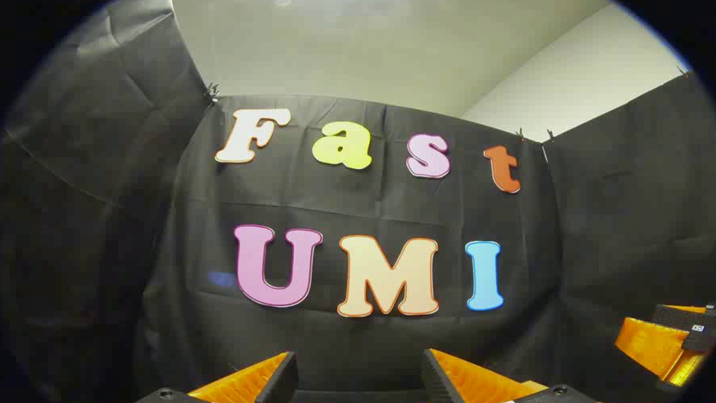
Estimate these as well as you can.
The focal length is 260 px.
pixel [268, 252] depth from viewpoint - 0.775 metres
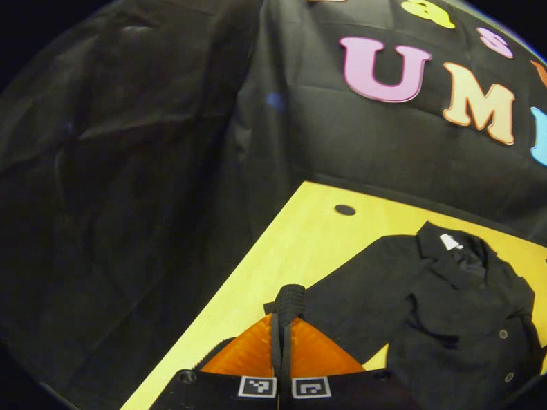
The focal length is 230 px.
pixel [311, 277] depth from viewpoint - 0.300 metres
